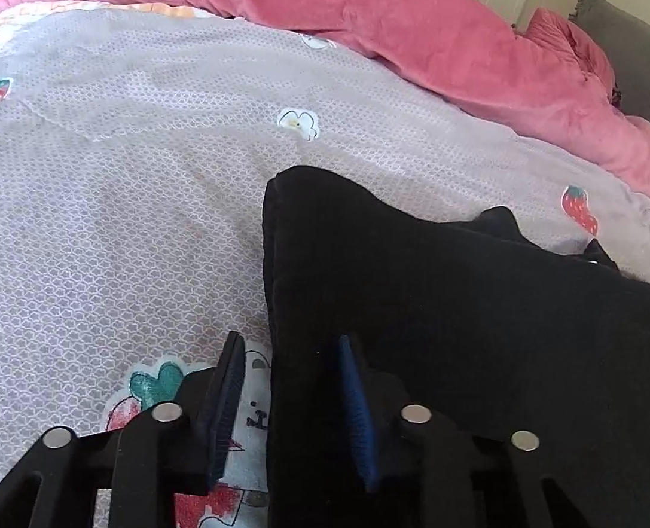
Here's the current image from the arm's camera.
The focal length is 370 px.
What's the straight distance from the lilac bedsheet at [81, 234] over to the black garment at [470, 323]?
About 186 millimeters, straight-line.

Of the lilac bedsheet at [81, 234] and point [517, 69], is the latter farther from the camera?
yes

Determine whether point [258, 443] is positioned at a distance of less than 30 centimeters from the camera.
yes

